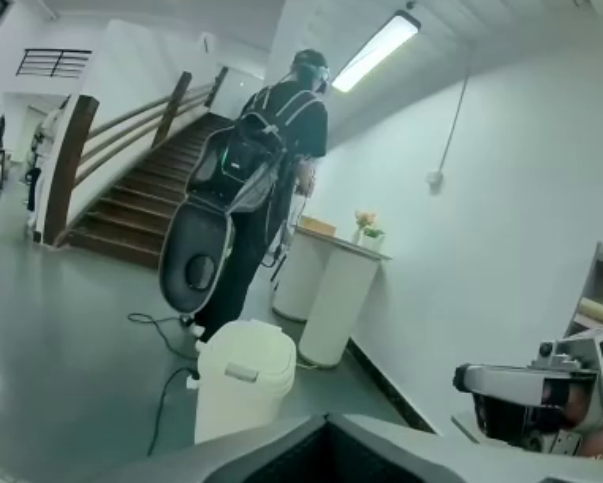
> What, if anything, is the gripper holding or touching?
The gripper does not appear to be holding anything.
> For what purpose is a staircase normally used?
Moving between floors
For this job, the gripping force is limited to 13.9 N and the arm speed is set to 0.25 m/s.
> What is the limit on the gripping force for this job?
The gripping force is limited to 13.9 N.
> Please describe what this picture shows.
The picture shows an indoor space in which a person in dark clothing stands with an open backpack near a staircase, a white lidded container and a counter with flowers on it.
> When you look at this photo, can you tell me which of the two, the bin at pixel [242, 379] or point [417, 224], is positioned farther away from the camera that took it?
point [417, 224]
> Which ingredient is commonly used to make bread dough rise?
Yeast
